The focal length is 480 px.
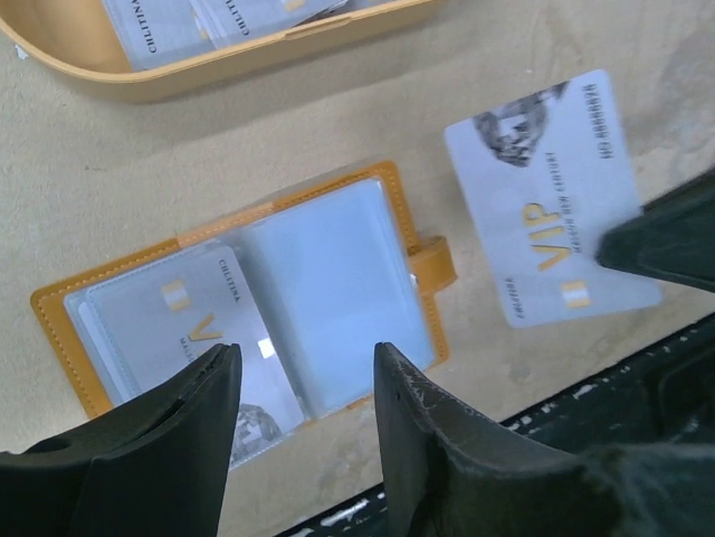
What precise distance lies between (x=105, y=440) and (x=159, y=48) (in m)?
0.141

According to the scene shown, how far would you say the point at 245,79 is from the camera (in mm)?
196

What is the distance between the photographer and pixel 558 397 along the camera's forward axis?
0.926 feet

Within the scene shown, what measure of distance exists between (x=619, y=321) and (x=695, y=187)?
0.156 metres

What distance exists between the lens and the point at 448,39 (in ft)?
0.750

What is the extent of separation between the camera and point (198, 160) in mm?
193

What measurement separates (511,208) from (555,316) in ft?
0.153

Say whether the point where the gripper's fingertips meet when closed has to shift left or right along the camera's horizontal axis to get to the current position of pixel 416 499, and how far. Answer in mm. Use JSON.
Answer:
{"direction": "right", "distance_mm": 26}

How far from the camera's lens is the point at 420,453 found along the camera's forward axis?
0.077 meters

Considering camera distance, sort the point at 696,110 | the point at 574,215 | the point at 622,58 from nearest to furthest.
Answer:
the point at 574,215
the point at 622,58
the point at 696,110

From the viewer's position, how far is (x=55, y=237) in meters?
0.176

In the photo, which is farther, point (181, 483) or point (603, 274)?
point (603, 274)

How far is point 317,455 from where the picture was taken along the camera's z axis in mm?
230

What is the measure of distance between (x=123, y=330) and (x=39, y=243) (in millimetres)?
46

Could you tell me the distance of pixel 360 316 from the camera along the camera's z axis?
21.5 cm

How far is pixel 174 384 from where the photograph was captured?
101 millimetres

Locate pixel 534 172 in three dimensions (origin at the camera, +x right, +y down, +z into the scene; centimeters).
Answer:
(6.1, -3.3, 17.1)

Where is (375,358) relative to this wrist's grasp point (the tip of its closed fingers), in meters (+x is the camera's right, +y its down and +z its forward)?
(0.021, 0.001, 0.001)

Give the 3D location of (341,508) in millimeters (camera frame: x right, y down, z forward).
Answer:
(-8, 119, 237)

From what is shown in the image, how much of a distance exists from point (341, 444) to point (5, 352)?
15.0 cm

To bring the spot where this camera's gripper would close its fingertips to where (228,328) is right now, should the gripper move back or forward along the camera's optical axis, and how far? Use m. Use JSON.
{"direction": "forward", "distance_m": 0.045}

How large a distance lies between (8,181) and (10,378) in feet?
0.246

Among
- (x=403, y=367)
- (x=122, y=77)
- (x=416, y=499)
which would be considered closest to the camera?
(x=416, y=499)

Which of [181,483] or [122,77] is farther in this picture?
[122,77]

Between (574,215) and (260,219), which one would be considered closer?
(574,215)

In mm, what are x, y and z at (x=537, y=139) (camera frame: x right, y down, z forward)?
(61, -44, 167)

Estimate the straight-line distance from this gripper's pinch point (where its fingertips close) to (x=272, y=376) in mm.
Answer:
61
